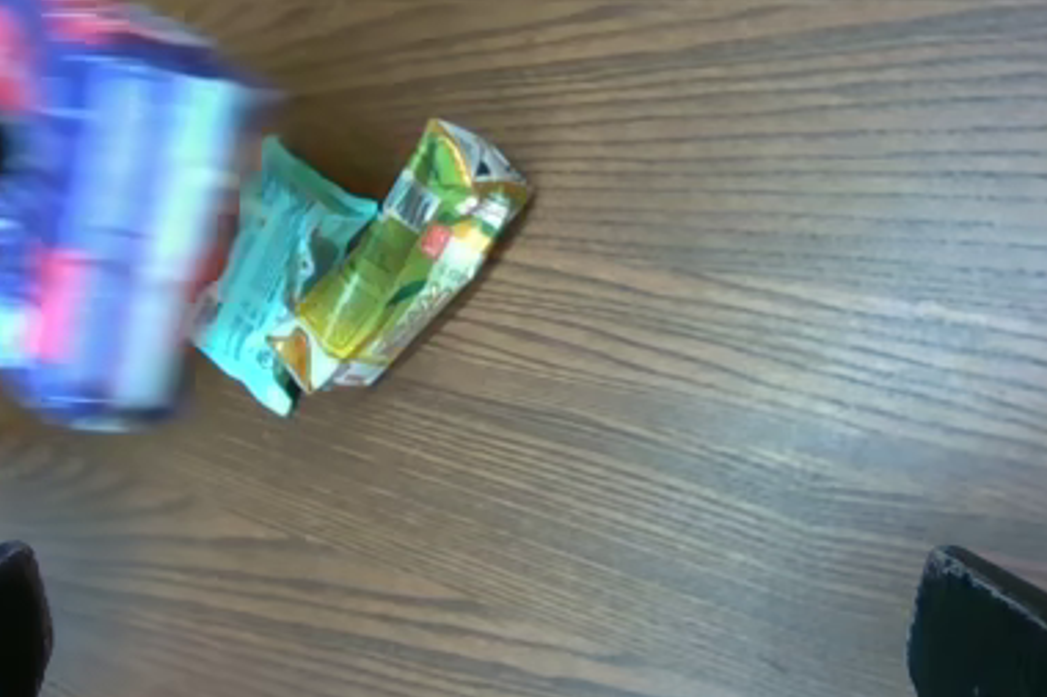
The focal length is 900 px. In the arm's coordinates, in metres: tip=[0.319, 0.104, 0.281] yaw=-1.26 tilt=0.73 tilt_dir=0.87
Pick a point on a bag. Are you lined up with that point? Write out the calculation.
Bag: pixel (86, 246)
Where the gripper would land if lowered vertically: (791, 468)
Error right in the picture ≈ -0.178 m
Error up in the picture ≈ 0.070 m
Picture right, in the arm's axes = (cos(yaw), sin(yaw)) = (cos(-1.26), sin(-1.26)) = (0.306, -0.952)
Picture up, in the arm's axes = (-sin(yaw), cos(yaw)) = (0.952, 0.306)
Move = error right × picture right + error up × picture up = -0.178 × (0.306, -0.952) + 0.070 × (0.952, 0.306) = (0.012, 0.191) m
New position = tip + move = (0.319, 0.104) + (0.012, 0.191) = (0.331, 0.295) m
Distance to move = √(0.012² + 0.191²) = 0.191 m
Lined up (within 0.02 m)? 0.191 ≥ 0.02, so no
